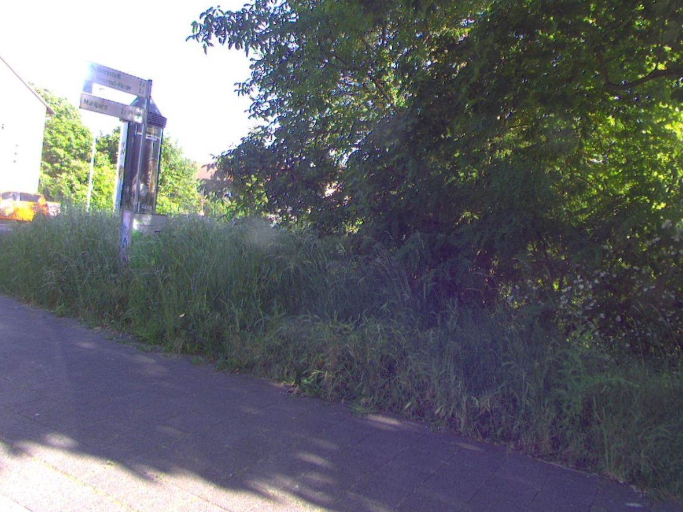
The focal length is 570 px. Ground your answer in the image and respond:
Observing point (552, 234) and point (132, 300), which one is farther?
point (552, 234)

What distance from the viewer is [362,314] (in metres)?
6.37

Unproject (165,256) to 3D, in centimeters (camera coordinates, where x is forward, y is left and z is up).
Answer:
(769, 240, -1)

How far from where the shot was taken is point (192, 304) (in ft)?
20.0

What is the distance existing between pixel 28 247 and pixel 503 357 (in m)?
6.85

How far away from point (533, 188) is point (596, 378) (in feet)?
7.04

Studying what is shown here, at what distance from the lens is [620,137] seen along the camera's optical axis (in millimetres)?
12672

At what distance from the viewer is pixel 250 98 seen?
10.6m

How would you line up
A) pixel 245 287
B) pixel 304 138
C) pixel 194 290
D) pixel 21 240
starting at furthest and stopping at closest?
pixel 304 138 → pixel 21 240 → pixel 194 290 → pixel 245 287

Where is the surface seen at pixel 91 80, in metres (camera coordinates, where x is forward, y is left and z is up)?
(7.15, 3.19, 2.15)

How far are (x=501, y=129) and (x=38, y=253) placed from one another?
6129 mm

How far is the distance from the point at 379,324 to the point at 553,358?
168 centimetres

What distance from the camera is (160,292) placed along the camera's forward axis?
6.79 meters

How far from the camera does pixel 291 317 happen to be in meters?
6.44

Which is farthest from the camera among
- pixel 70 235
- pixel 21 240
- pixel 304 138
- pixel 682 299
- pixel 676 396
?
pixel 304 138

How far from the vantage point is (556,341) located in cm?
564

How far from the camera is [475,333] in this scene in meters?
5.67

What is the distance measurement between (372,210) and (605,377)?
4191 mm

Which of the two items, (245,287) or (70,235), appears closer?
(245,287)

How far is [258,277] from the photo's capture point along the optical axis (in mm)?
6427

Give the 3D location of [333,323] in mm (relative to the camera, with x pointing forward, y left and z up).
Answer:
(5372, 76, -612)

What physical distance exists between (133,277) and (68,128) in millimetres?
60943

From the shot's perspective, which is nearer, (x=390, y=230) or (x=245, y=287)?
(x=245, y=287)
